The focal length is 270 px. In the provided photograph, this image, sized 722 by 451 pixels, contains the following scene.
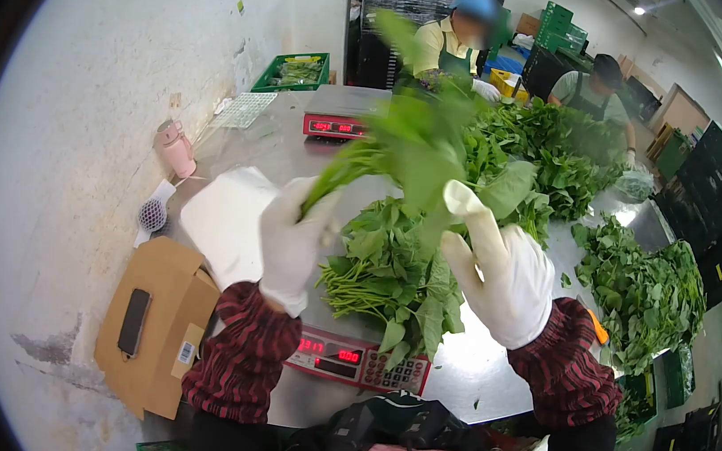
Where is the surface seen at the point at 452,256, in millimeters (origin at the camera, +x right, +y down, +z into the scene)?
(69, 23, 196)

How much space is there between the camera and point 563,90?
1.204 meters

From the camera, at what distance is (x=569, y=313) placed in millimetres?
205

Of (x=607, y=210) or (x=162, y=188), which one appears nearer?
(x=162, y=188)

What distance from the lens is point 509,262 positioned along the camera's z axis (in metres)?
0.157

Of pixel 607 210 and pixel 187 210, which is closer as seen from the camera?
pixel 187 210

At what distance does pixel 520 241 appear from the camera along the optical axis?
0.549 feet

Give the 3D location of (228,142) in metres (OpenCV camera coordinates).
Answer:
(-0.536, -0.336, 0.975)

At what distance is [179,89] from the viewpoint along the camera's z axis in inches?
31.72

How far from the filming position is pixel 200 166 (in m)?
0.905

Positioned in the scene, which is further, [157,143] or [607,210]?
[607,210]

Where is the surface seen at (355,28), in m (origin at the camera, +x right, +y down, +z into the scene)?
(-0.127, -2.349, 2.630)

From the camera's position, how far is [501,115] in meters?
1.115

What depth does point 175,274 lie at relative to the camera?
1.748 feet

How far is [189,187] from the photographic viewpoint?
0.881m

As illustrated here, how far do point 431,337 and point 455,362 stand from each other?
0.229 metres

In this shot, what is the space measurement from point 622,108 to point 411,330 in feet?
6.335

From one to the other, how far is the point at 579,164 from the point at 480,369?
31.87 inches

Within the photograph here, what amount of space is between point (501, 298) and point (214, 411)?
31.7cm

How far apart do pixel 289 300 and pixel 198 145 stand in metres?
1.051

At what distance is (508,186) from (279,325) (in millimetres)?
294
